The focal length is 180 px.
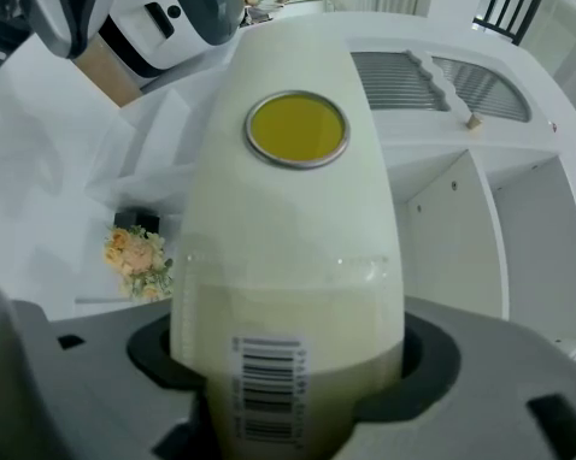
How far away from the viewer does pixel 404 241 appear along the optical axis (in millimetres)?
401

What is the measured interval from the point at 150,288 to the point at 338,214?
463 millimetres

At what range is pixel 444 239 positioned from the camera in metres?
0.28

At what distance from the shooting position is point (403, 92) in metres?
0.21

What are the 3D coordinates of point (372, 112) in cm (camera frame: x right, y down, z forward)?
(11.9, -15.8, 20.4)

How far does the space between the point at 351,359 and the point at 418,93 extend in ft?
1.14

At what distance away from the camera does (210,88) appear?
0.35m

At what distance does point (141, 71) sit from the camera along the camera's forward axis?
1.625 feet

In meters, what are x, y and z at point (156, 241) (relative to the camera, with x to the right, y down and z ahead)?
(-0.300, 0.035, 0.366)

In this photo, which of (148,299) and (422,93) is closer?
(422,93)

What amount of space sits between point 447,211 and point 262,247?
35.4 centimetres

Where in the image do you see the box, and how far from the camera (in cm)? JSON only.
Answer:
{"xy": [291, 247], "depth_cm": 5.5}

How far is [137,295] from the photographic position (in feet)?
1.10

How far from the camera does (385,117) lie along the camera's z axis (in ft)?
0.66

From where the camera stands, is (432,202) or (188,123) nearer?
(432,202)

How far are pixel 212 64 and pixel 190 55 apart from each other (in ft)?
0.77

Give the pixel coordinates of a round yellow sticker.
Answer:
[297, 129]

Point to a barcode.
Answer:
(269,391)

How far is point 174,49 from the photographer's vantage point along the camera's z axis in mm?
456

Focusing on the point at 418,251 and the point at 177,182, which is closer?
the point at 177,182
